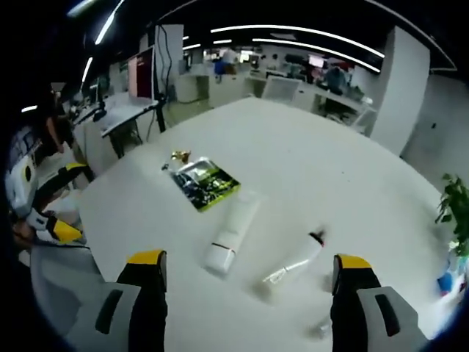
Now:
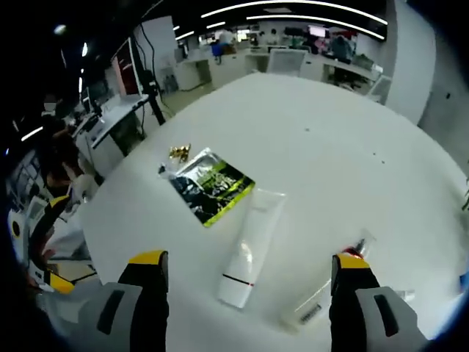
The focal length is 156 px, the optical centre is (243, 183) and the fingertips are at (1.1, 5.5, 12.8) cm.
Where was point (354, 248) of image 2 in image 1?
[316, 234]
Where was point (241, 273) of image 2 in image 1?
[226, 242]
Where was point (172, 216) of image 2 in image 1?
[170, 203]
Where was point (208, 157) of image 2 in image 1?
[205, 162]
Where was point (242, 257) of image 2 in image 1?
[228, 232]
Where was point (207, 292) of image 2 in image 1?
[196, 262]
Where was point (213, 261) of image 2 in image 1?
[203, 238]
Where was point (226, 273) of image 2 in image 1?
[215, 242]
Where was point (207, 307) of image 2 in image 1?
[196, 272]
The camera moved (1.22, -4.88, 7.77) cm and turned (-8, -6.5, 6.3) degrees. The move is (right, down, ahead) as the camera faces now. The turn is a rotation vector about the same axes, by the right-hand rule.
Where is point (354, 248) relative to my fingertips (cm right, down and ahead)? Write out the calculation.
In image 1: (316, 234)
Lens distortion: too large to triangulate
Depth by eye ~ 16.2 cm
Right of the camera ~ 15.5 cm
Down from the camera ~ 9.0 cm
From the fingertips = (right, down, depth) - fingertips = (15.5, 9.0, 16.2) - (1.1, 5.5, 12.8) = (14.4, 3.5, 3.4) cm
Between the fingers? no
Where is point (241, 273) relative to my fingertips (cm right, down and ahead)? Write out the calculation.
In image 1: (226, 242)
Lens distortion: too large to triangulate
Depth by eye ~ 17.0 cm
Right of the camera ~ -0.3 cm
Down from the camera ~ 11.1 cm
From the fingertips = (right, down, depth) - fingertips = (-0.3, 11.1, 17.0) - (1.1, 5.5, 12.8) = (-1.4, 5.6, 4.2) cm
Between the fingers? no
